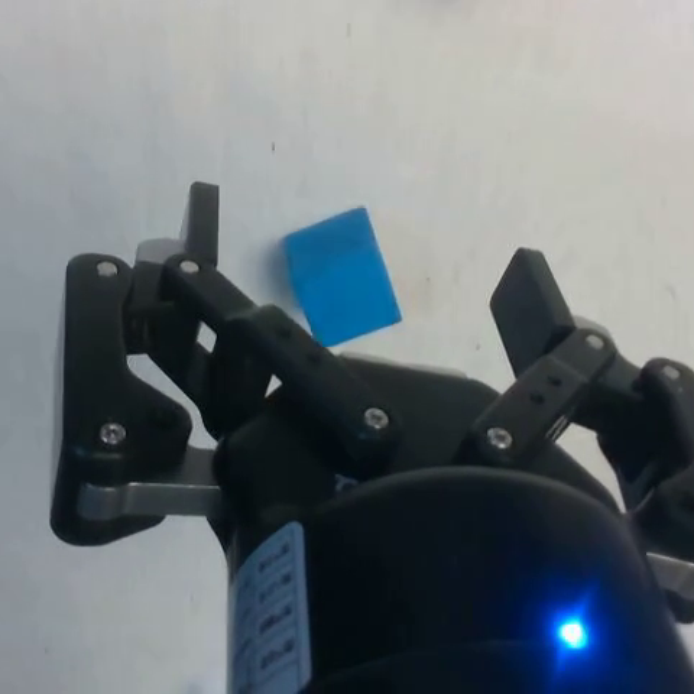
> 2.3cm of clearance, enough for the blue cube? Yes or no?
No.
> If I drew a straight line from the white cloth seen at (9, 130) to the blue cube seen at (340, 276), how long would it be? Give it in centimetres. Answer in a sentence.
The estimated distance from the blue cube to the white cloth is 19.1cm.
> distance from camera to the white cloth? Give it in centimetres. Answer in a sentence.
The depth of the white cloth is 46.7cm.
> Tell me the distance from the viewpoint to the blue cube. Give it in centimetres. Answer in a sentence.
Judging by eye, the blue cube is 46.2cm from the camera.
